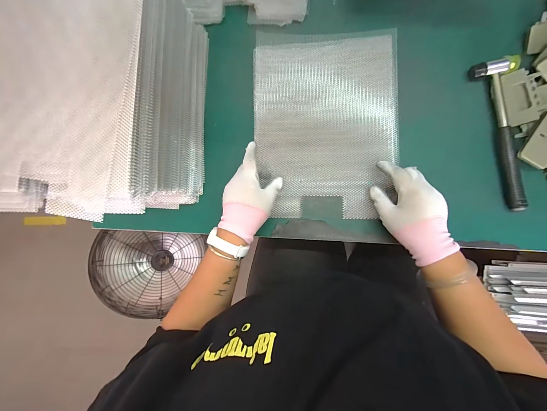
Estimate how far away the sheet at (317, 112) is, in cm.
43.6
